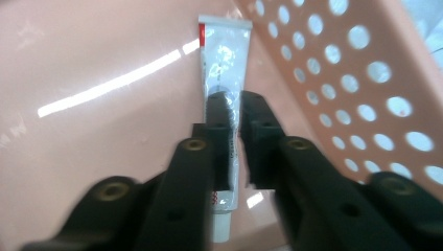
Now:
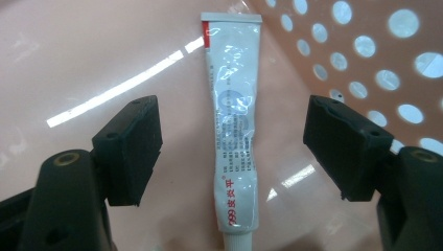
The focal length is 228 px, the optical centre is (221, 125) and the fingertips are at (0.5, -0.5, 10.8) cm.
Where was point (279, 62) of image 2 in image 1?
[266, 64]
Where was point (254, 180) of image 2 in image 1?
[236, 166]
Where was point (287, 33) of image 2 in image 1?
[273, 39]
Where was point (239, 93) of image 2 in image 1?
[228, 89]
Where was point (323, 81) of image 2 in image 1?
[301, 83]
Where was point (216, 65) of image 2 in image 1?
[209, 62]
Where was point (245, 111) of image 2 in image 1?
[231, 105]
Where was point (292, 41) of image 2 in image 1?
[277, 46]
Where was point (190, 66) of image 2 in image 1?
[186, 63]
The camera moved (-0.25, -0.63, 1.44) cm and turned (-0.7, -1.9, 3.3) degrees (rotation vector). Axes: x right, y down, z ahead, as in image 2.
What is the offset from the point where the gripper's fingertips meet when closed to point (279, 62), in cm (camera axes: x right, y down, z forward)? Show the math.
Match in image 1: (266, 64)
Lens distortion: small
Corrected for the turn = (266, 64) rotated by (0.7, 1.9, -3.3) degrees = (270, 58)
Shift in x = 270 − 279 = -9 px, too small to triangulate
Depth by eye ≈ 13.5 cm
Right of the camera = (x − centre x) × depth ÷ focal length = (279 − 221) × 13.5 ÷ 228 = 3.4 cm
Down from the camera = (y − centre y) × depth ÷ focal length = (62 − 125) × 13.5 ÷ 228 = -3.7 cm
Offset = (right, down, depth) − fingertips = (3.4, -3.7, 13.5) − (0.5, -0.5, 10.8) = (2.9, -3.2, 2.7) cm
Between the fingers? no
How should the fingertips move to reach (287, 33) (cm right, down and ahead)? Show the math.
Match in image 1: (273, 39)
Lens distortion: small
Corrected for the turn = (273, 39) rotated by (0.7, 1.9, -3.3) degrees = (276, 32)
Shift in x = 276 − 287 = -11 px
Pixels from centre = 276 − 221 = 55 px
Depth = (focal length × move right − pixels from centre × move ahead) ÷ shift = (228 × (-0.25) − 55 × 1.44) ÷ (-11) = (-57 − 79.2) ÷ (-11) = -136.2 ÷ (-11) = 12.4 cm
Right of the camera = (x − centre x) × depth ÷ focal length = (287 − 221) × 12.4 ÷ 228 = 3.6 cm
Down from the camera = (y − centre y) × depth ÷ focal length = (33 − 125) × 12.4 ÷ 228 = -5.0 cm
Offset = (right, down, depth) − fingertips = (3.6, -5.0, 12.4) − (0.5, -0.5, 10.8) = (3.1, -4.5, 1.6) cm
Between the fingers? no
